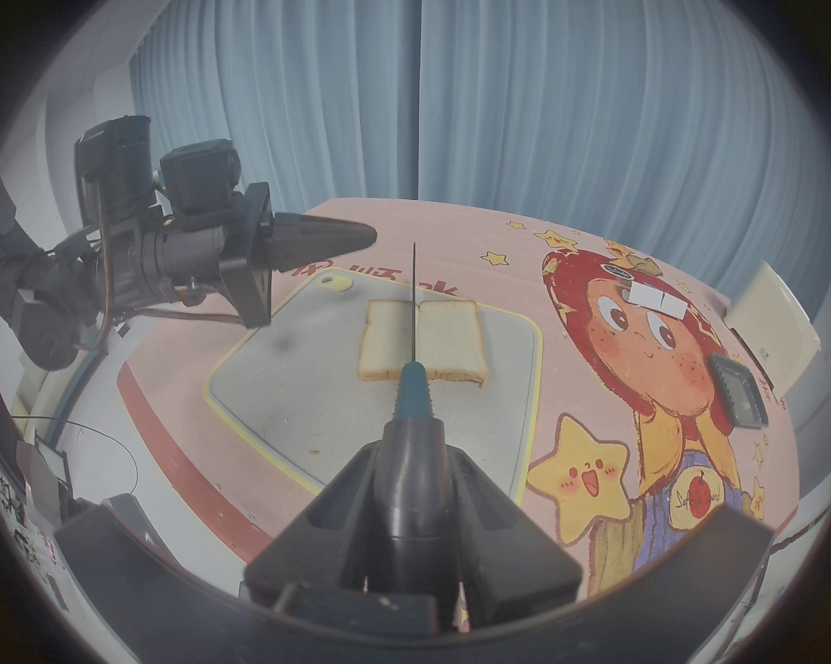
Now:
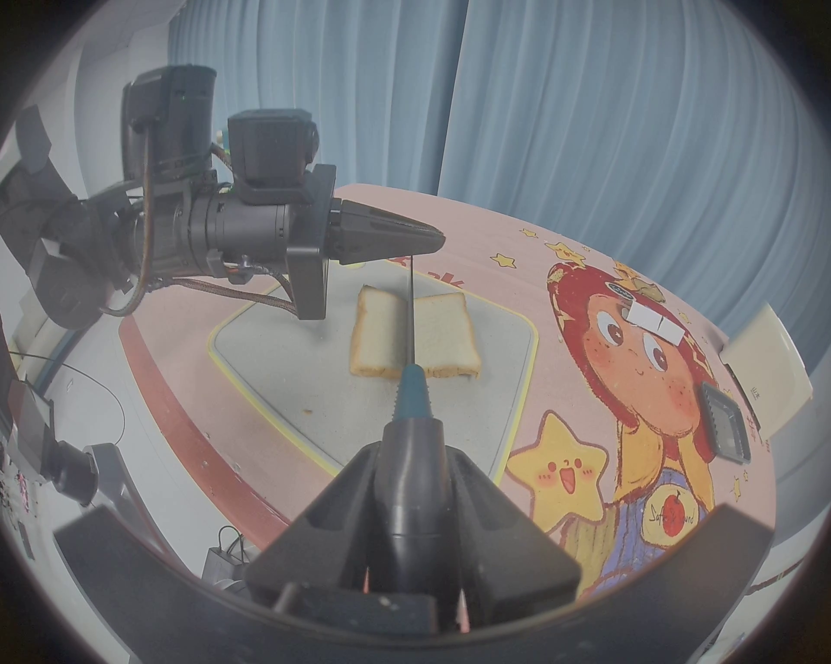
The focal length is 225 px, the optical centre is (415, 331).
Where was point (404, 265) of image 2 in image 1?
[392, 278]
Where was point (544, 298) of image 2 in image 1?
[542, 292]
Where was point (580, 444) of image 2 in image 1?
[599, 443]
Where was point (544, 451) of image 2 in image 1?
[563, 457]
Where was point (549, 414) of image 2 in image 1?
[564, 418]
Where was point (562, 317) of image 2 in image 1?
[563, 309]
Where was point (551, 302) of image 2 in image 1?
[549, 296]
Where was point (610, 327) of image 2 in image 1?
[613, 312]
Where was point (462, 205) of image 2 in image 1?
[443, 206]
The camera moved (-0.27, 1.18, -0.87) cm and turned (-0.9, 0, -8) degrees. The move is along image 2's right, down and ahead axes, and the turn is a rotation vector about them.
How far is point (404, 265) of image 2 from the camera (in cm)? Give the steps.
Same point in image 1: (392, 278)
Lens distortion: small
Without the rotation = (392, 278) rotated by (0.9, 0, 8) degrees = (400, 272)
Disparity in y = 272 - 265 = 7 px, too small to triangulate
Depth by eye ≈ 25.8 cm
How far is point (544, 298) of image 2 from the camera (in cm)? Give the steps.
Same point in image 1: (542, 292)
Lens distortion: too large to triangulate
Depth by eye ≈ 24.4 cm
